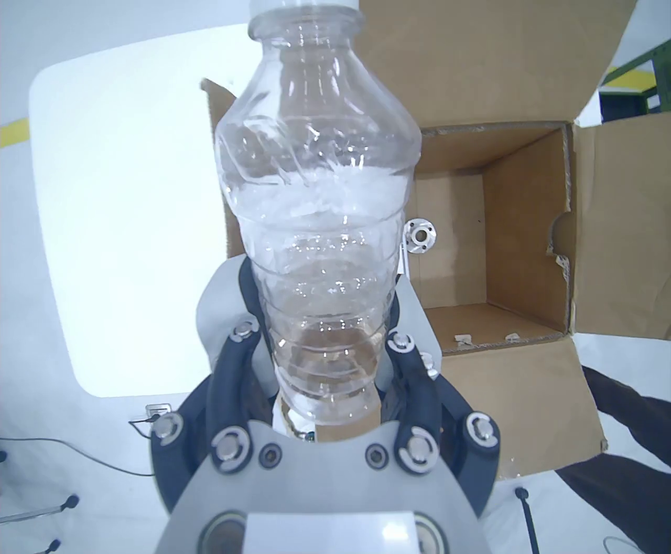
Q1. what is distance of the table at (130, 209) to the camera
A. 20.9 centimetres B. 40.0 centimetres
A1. B

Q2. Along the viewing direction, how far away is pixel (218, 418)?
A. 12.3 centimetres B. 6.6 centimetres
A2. B

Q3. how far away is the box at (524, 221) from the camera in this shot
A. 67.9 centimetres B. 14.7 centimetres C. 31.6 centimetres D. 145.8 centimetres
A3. C

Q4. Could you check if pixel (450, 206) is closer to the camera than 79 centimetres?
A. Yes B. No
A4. A

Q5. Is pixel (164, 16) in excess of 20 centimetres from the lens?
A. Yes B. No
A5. A

